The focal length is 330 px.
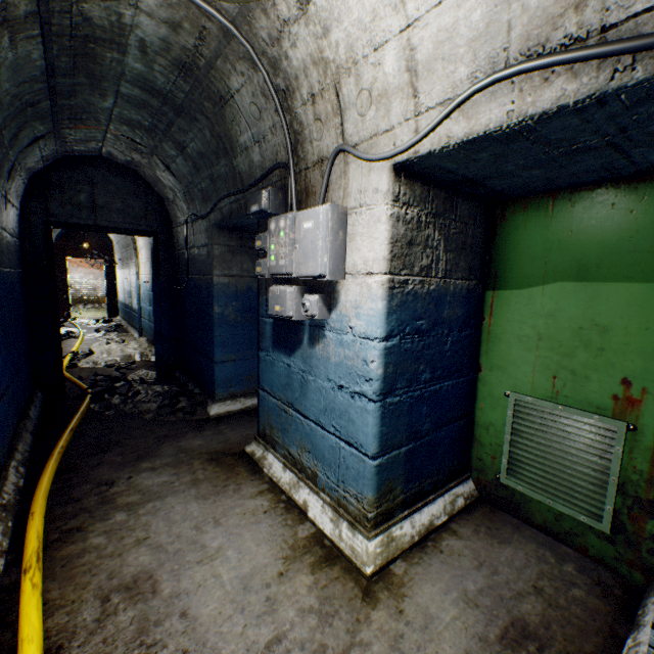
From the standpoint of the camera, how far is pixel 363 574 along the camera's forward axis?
175 centimetres

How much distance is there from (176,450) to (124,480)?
1.67ft

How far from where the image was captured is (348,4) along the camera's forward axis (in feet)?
4.68

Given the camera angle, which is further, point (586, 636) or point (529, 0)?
point (586, 636)

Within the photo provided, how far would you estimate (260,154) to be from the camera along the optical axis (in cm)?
246

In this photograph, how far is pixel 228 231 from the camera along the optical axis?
3.64 meters

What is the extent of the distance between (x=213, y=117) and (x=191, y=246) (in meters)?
1.91

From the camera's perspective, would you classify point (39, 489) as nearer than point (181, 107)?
Yes

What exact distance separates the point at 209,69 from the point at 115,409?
3513mm

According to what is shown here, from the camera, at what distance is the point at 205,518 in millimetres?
2141

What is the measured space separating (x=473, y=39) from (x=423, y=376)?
1548mm

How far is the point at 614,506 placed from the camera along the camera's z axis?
1.79 m

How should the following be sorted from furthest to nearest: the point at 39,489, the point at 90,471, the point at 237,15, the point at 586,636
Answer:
the point at 90,471 > the point at 39,489 > the point at 237,15 > the point at 586,636

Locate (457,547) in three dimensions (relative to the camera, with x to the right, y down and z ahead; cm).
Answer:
(78, 133, 197)

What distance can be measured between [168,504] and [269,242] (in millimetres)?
1934

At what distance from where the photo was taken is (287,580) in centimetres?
171

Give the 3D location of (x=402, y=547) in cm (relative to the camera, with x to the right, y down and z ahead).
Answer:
(44, 128, 190)

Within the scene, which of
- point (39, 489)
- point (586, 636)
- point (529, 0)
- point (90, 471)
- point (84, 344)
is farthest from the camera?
point (84, 344)

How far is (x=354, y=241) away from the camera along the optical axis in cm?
179

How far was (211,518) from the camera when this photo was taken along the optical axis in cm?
214

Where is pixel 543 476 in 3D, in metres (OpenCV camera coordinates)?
(1.36, 0.94, 2.05)

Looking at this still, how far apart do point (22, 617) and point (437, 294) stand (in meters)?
2.53
